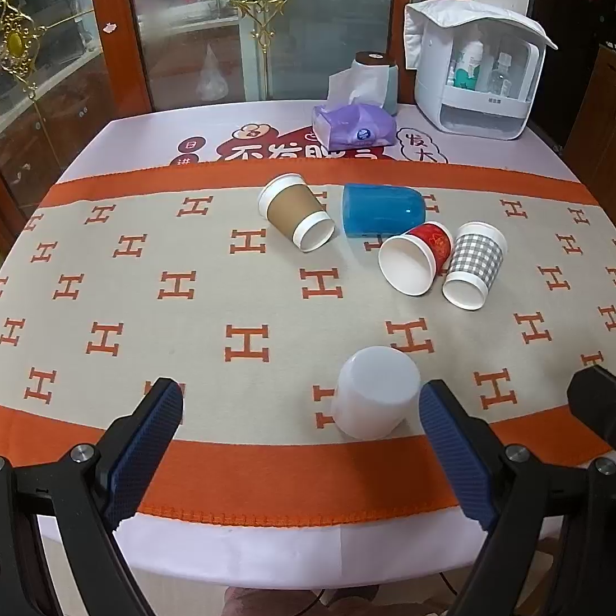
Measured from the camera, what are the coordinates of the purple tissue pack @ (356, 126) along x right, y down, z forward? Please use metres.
(0.099, -0.300, 0.591)
